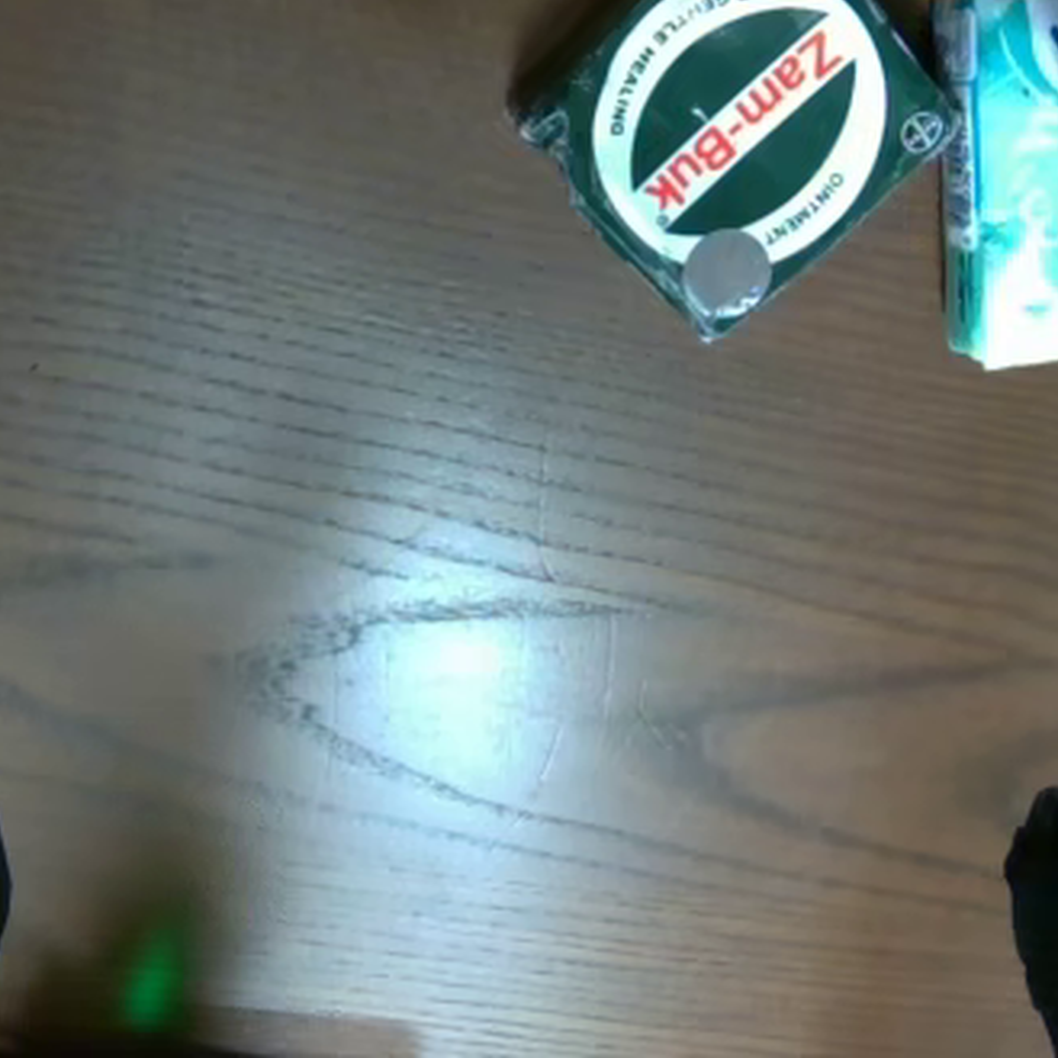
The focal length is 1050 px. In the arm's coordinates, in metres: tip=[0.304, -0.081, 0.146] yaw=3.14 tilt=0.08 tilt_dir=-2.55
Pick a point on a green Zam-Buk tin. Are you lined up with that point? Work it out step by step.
Green Zam-Buk tin: at (738, 123)
Going straight down, the gripper lands at: (455, 351)
Error right in the picture ~ 0.053 m
Error up in the picture ~ 0.052 m
Picture right, in the arm's axes = (cos(yaw), sin(yaw)) = (cos(3.14), sin(3.14)) = (-1.000, 0.002)
Picture up, in the arm's axes = (-sin(yaw), cos(yaw)) = (-0.002, -1.000)
Move = error right * picture right + error up * picture up = 0.053 * (-1.000, 0.002) + 0.052 * (-0.002, -1.000) = (-0.053, -0.052) m
Goal = tip + move = (0.304, -0.081) + (-0.053, -0.052) = (0.251, -0.133) m
Distance to move = sqrt((-0.053)**2 + (-0.052)**2) = 0.074 m
Lined up (within 0.02 m)? 0.074 >= 0.02, so no
